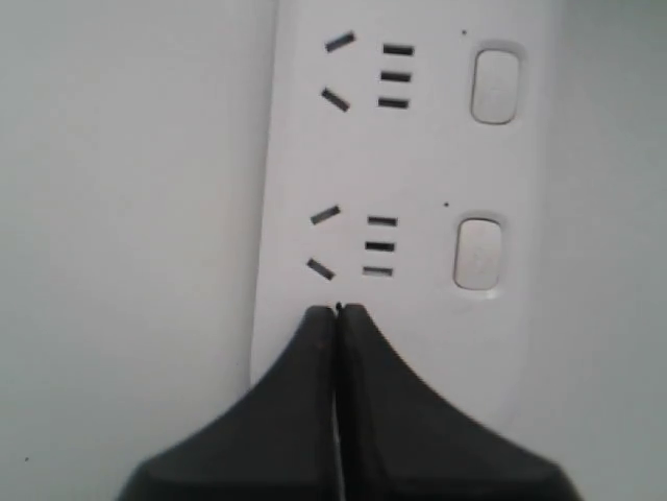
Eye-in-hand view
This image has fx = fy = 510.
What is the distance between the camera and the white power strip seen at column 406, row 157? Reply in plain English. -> 13.1 centimetres, roughly.
